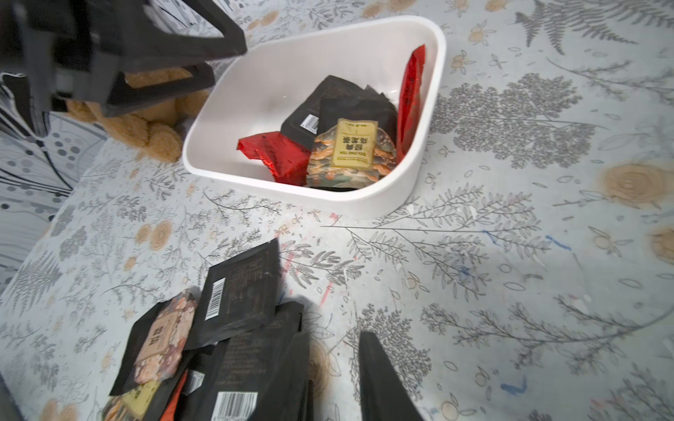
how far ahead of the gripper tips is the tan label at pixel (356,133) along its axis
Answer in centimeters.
That'd be 16.3 cm.
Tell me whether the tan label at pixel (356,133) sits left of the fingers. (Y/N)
N
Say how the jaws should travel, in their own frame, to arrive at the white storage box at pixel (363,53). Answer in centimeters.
Move 2.7 cm right, 11.3 cm up and 21.1 cm forward.
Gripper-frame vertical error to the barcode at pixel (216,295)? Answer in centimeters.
The gripper's vertical error to the barcode at pixel (216,295), expressed in its own frame, is 8.2 cm down.
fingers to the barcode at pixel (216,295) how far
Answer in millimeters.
It's 176 mm.
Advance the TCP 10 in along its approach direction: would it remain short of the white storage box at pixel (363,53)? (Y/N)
N
